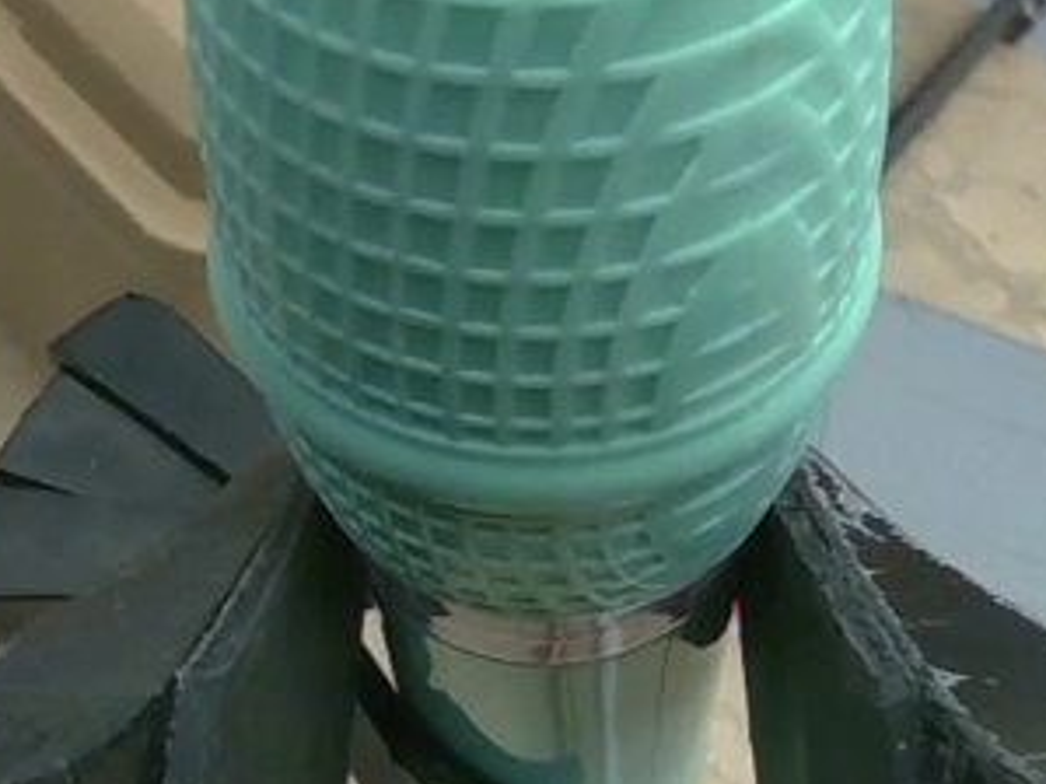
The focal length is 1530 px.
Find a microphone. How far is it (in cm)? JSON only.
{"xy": [533, 75], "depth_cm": 7.5}
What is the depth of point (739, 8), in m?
0.076
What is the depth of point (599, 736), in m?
0.128
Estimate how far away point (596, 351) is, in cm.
8.7
